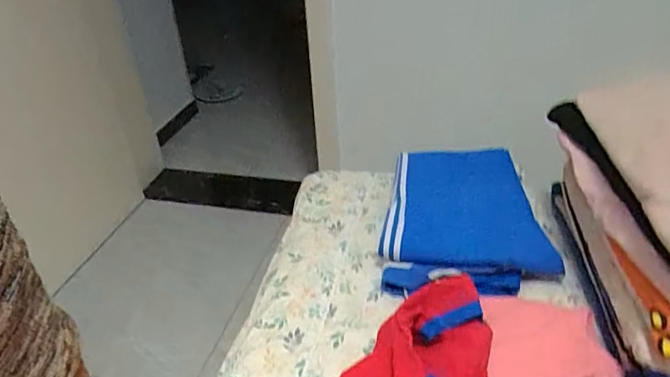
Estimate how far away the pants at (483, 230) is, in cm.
103.4
